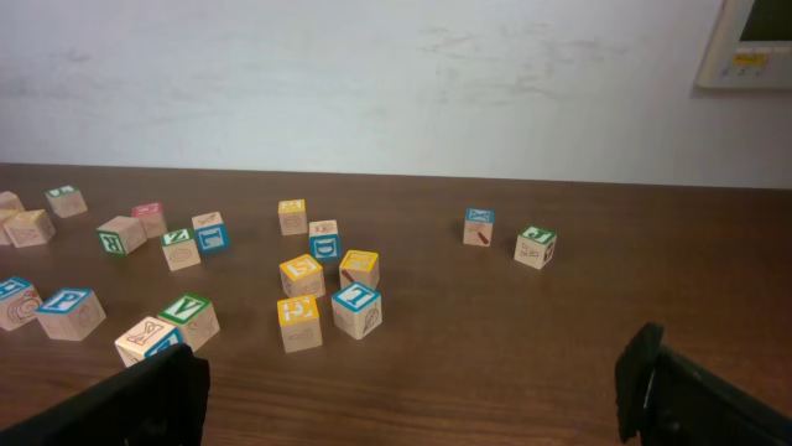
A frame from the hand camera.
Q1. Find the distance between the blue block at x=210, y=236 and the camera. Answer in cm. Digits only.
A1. 44.3

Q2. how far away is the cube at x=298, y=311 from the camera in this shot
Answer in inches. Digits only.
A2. 12.5

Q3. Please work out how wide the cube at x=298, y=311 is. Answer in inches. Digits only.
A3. 1.2

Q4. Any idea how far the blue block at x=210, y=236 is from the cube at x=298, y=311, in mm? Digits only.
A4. 187

